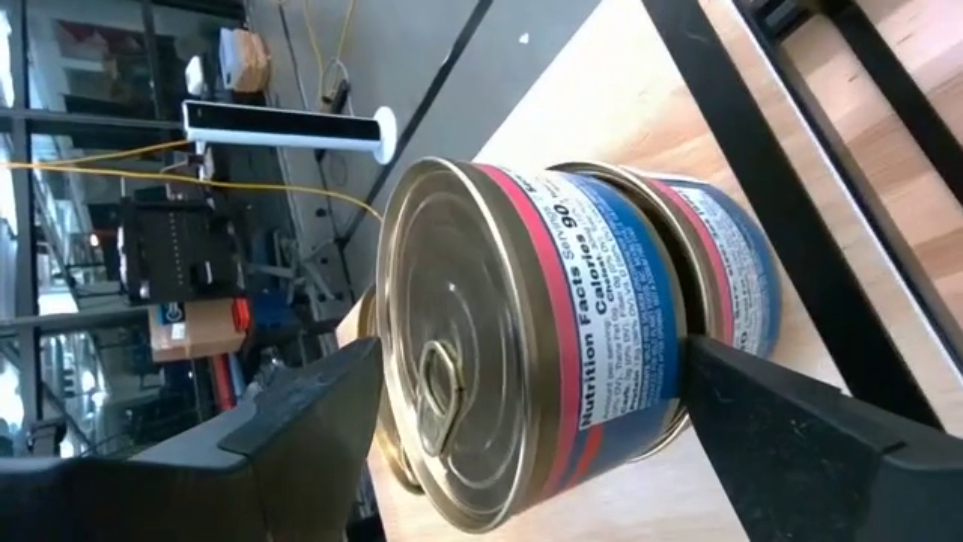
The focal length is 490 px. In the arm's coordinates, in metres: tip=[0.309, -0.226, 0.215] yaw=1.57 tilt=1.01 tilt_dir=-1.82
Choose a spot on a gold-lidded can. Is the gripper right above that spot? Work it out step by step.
Gold-lidded can: pixel (533, 318)
Where the gripper would land: (537, 353)
Gap right in the image ≈ 0.016 m
Gap up in the image ≈ 0.013 m
Image right, in the arm's axes = (cos(yaw), sin(yaw)) = (cos(1.57), sin(1.57)) = (0.001, 1.000)
Image up, in the arm's axes = (-sin(yaw), cos(yaw)) = (-1.000, 0.001)
Move = gap right · image right + gap up · image up = 0.016 · (0.001, 1.000) + 0.013 · (-1.000, 0.001) = (-0.013, 0.016) m
Goal = tip + move = (0.309, -0.226) + (-0.013, 0.016) = (0.296, -0.210) m
Length of the move = √((-0.013)² + 0.016²) = 0.021 m
Lined up (within 0.02 m)? 0.021 ≥ 0.02, so no
